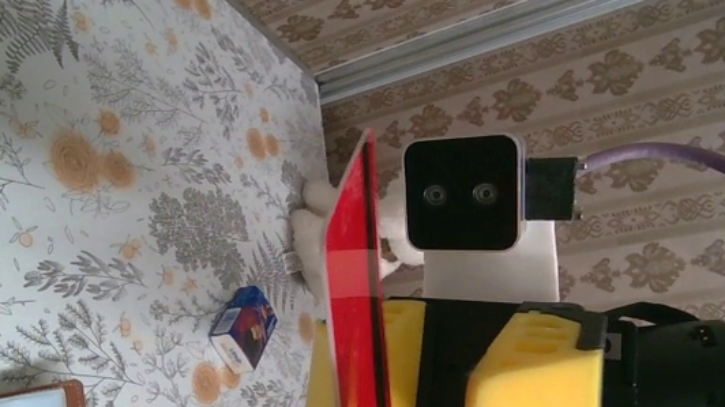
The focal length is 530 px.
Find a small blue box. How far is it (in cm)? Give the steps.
Pixel: (244, 331)
Edge pixels: (226, 363), (260, 289)
Size in pixels = √((260 - 226)² + (363 - 289)²) = 81 px
Real size ≈ 8.3 cm
Distance = focal length · real size / size in pixels = 530 · 8.3 / 81 = 54.3 cm
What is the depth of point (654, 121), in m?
0.709
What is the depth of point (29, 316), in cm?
34.0
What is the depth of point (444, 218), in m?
0.195
